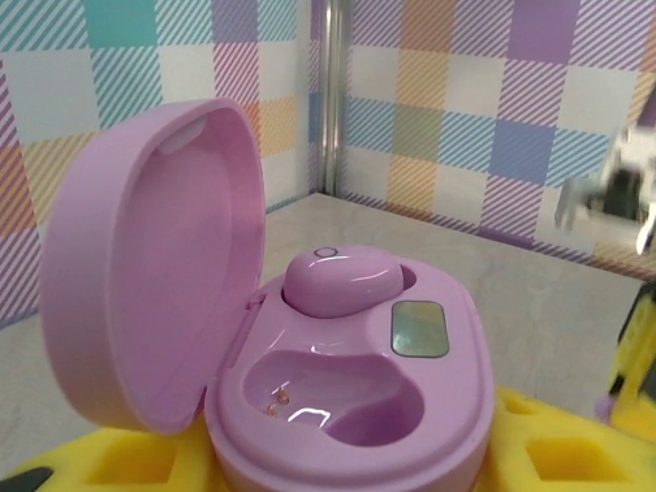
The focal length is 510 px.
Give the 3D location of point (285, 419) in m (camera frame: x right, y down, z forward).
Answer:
(-0.005, 0.023, 0.068)

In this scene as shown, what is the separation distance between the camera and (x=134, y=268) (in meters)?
0.07

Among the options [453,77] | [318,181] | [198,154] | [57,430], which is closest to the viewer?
[198,154]

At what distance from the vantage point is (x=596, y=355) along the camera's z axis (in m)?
0.50

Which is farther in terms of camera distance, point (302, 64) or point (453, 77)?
point (302, 64)

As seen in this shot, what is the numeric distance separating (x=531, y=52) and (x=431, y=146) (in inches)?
8.32

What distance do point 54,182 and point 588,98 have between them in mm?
677

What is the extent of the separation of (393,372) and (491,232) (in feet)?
2.62

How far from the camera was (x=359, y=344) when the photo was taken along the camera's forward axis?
7.6 centimetres

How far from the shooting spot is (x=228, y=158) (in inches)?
3.69

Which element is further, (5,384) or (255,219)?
(5,384)

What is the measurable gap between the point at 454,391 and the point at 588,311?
582mm

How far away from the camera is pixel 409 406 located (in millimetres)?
68

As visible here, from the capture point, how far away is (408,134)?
0.86 m

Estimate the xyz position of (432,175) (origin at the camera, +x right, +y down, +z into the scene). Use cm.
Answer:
(17.7, -12.0, 85.4)

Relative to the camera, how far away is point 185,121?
6.7cm

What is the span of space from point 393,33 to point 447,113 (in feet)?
0.52

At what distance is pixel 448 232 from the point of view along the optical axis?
770 millimetres

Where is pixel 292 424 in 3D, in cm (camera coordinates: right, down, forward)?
(-0.4, 2.1, 6.2)

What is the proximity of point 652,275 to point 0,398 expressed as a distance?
0.78m

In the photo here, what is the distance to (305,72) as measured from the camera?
0.85 m

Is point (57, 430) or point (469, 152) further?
point (469, 152)

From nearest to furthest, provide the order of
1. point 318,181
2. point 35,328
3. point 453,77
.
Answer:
point 35,328 < point 453,77 < point 318,181
